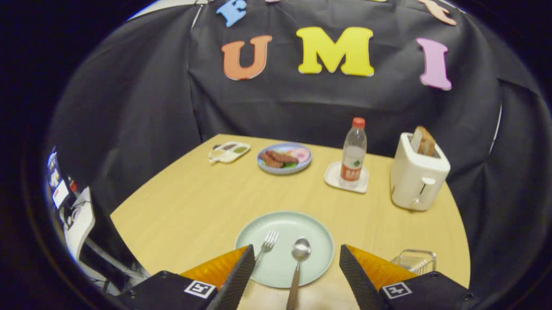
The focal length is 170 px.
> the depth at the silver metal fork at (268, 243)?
32.2 cm.
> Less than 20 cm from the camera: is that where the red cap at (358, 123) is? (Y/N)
N.
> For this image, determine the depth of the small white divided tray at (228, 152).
74.7 cm.
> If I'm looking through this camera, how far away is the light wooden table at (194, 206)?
46.2 cm.
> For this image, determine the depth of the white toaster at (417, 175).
29.8 cm.
